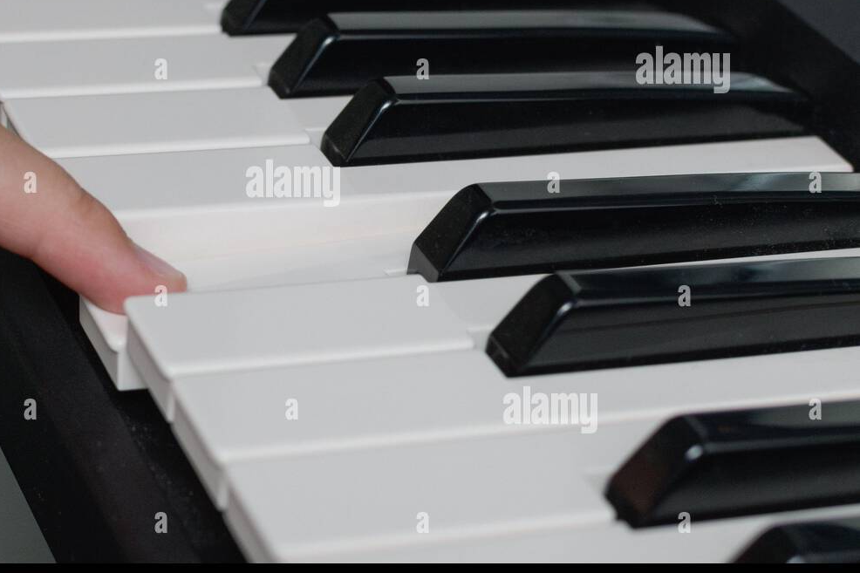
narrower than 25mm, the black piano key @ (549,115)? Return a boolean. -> True
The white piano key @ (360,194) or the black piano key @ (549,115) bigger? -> The white piano key
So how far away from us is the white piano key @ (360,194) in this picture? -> Approx. 359mm
